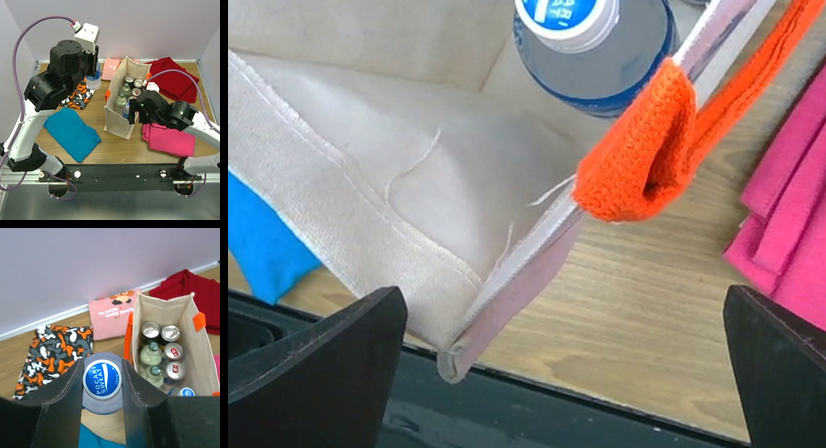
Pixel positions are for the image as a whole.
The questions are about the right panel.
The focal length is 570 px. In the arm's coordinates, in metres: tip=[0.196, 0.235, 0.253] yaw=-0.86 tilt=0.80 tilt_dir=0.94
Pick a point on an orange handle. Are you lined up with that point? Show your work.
Orange handle: pixel (652, 160)
Going straight down, the gripper lands at: (657, 222)
Gap right in the picture: about 0.025 m
Gap up in the picture: about 0.037 m
Picture right, in the arm's axes = (cos(yaw), sin(yaw)) = (cos(-0.86), sin(-0.86)) = (0.652, -0.758)
Picture up, in the arm's axes = (-sin(yaw), cos(yaw)) = (0.758, 0.652)
Move = gap right * picture right + gap up * picture up = 0.025 * (0.652, -0.758) + 0.037 * (0.758, 0.652) = (0.044, 0.005) m
New position = tip + move = (0.196, 0.235) + (0.044, 0.005) = (0.240, 0.240) m
Distance to move = sqrt(0.044^2 + 0.005^2) = 0.044 m
Lined up (within 0.02 m)? 0.044 >= 0.02, so no
